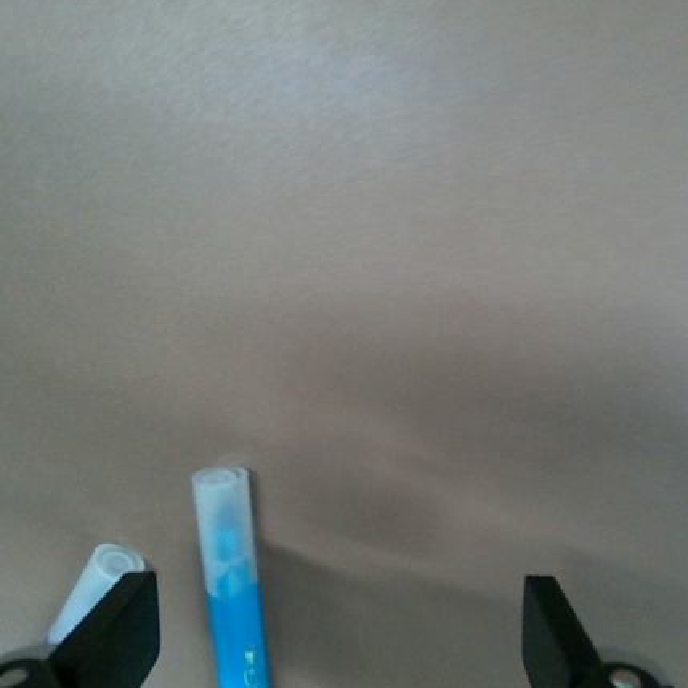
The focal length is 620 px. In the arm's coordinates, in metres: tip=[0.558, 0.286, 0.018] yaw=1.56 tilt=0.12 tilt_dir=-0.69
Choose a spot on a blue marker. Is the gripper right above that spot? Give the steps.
Blue marker: pixel (236, 627)
Where the gripper would land: (358, 546)
Offset right in the image ≈ -0.037 m
Offset up in the image ≈ -0.023 m
Image right, in the arm's axes = (cos(yaw), sin(yaw)) = (cos(1.56), sin(1.56)) = (0.011, 1.000)
Image up, in the arm's axes = (-sin(yaw), cos(yaw)) = (-1.000, 0.011)
Move = offset right × image right + offset up × image up = -0.037 × (0.011, 1.000) + (-0.023) × (-1.000, 0.011) = (0.023, -0.037) m
Goal = tip + move = (0.558, 0.286) + (0.023, -0.037) = (0.581, 0.249) m
Length of the move = √(0.023² + (-0.037)²) = 0.044 m
Lined up (within 0.02 m)? 0.044 ≥ 0.02, so no
